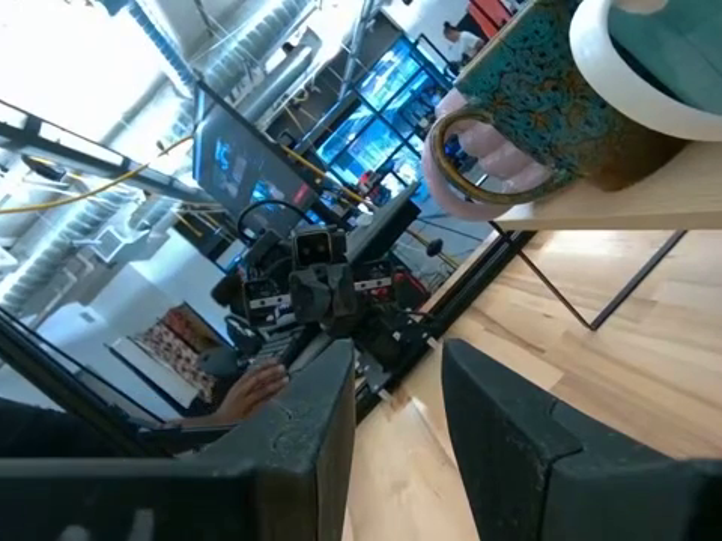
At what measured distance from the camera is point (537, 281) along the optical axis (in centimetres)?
63.4

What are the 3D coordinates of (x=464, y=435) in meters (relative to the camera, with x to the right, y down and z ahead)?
(0.019, 0.030, 0.089)

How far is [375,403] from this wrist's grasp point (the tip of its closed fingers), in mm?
671

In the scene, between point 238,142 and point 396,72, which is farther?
point 396,72

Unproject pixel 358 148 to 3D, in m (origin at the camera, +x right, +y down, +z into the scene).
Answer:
(-0.021, -1.135, 4.528)

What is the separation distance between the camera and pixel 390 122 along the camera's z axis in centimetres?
450.7

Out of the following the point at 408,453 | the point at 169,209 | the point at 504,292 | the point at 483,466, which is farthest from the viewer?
the point at 169,209

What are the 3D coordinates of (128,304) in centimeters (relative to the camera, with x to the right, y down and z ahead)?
(-201.4, 29.3, 420.6)

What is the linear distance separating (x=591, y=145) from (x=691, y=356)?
7.67 inches

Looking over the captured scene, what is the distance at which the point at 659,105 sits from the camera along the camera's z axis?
170 millimetres

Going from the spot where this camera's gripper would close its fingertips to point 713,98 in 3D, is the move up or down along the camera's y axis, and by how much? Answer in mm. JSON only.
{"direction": "up", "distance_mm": 85}

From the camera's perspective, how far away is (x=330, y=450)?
0.067 m

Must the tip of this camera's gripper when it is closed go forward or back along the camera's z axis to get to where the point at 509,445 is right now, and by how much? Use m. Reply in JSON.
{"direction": "back", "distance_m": 0.039}

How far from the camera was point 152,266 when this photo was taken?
4260mm

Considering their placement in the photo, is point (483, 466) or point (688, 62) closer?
point (483, 466)

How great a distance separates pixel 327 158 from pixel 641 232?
164.49 inches

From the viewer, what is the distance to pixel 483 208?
14.09 inches

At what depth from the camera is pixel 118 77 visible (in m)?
3.431

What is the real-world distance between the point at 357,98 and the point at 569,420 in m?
4.727

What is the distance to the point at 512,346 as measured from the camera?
1.840 ft

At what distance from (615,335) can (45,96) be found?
3602 millimetres

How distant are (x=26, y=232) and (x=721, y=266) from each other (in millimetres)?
4510

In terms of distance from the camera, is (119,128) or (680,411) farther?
(119,128)

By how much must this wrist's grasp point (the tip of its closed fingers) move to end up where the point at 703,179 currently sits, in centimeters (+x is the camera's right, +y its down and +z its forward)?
(14.8, -6.1, 11.5)

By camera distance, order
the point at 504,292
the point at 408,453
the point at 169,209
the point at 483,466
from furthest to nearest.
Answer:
the point at 169,209 → the point at 504,292 → the point at 408,453 → the point at 483,466

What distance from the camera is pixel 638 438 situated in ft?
1.096

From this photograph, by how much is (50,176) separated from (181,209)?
3.473ft
